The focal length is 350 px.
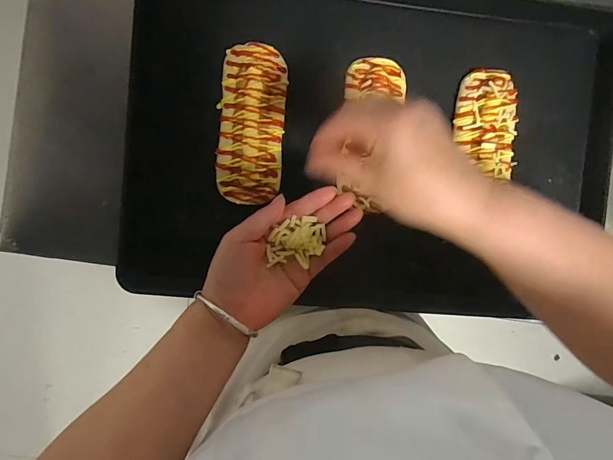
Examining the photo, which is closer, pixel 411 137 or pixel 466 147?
pixel 411 137

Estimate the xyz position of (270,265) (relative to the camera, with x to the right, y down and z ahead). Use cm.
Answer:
(-3.4, 3.4, 33.3)

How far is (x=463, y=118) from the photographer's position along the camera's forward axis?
1.476 feet

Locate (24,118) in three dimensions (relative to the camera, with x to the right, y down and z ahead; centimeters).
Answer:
(-33.7, -13.3, 42.2)

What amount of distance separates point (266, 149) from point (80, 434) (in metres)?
0.324

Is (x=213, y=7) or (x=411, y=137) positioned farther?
(x=213, y=7)

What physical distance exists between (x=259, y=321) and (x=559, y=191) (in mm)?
433

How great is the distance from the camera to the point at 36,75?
42.6 centimetres

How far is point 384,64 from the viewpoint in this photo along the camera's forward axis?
0.435 metres

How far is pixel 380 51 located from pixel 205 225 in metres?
0.493

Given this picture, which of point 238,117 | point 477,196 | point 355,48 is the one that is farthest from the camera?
point 355,48

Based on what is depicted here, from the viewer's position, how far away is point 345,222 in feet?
1.127

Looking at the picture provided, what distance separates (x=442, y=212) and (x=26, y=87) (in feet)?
1.616

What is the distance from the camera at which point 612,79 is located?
0.446 m

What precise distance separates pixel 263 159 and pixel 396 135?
22.4 centimetres

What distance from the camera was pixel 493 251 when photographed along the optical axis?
9.38 inches

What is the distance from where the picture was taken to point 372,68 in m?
0.430

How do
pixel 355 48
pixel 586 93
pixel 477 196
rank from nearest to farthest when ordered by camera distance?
1. pixel 477 196
2. pixel 586 93
3. pixel 355 48

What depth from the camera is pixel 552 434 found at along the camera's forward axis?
6.27 inches

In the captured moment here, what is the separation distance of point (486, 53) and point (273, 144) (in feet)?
1.445

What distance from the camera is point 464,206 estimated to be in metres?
0.234

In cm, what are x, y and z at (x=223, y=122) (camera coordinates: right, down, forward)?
(-10.1, -13.0, 42.8)

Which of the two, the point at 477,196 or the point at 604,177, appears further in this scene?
the point at 604,177
